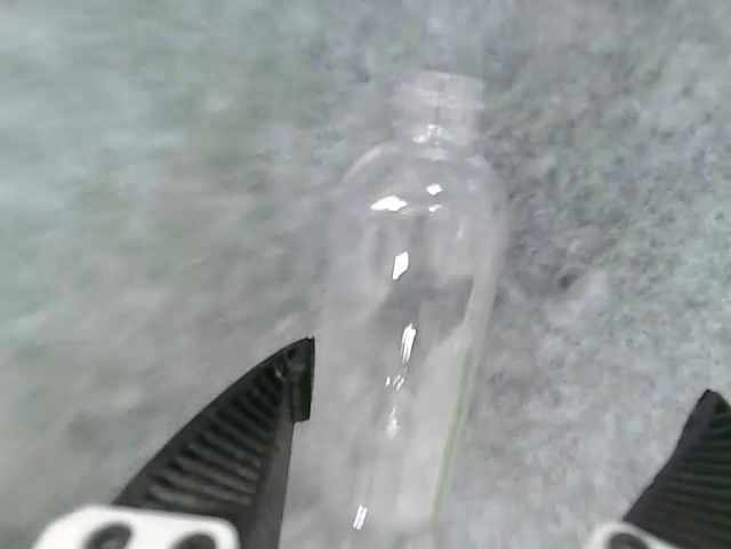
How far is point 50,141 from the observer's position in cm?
13.0

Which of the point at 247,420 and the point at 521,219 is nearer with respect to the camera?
the point at 247,420

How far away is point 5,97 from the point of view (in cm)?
12.6

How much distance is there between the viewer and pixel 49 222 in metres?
0.135

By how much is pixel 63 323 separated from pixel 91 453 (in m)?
0.042

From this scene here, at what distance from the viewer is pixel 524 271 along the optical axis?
15.6cm

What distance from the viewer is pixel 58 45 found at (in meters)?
0.124

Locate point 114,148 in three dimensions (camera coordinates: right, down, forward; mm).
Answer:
(-67, -33, 132)

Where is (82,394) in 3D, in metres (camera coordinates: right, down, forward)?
(-0.085, 0.034, 0.149)

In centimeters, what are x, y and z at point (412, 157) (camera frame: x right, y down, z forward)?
(1.0, -3.3, 14.1)

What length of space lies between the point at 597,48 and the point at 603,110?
1.6 centimetres

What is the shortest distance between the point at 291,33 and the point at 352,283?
0.068 metres

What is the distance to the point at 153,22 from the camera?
125 millimetres

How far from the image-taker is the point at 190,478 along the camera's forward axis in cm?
8.4

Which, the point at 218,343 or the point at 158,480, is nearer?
the point at 158,480

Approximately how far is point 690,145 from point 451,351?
9.2 cm

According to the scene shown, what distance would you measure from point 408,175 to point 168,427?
0.104 metres

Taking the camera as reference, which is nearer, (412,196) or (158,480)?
(158,480)

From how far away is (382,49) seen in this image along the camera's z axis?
133 millimetres

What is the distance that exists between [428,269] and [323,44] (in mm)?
66

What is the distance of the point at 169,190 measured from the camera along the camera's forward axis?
13.7cm

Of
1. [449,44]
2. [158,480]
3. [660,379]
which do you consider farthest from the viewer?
[660,379]

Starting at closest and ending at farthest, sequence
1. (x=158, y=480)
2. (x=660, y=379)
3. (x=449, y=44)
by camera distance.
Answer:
1. (x=158, y=480)
2. (x=449, y=44)
3. (x=660, y=379)
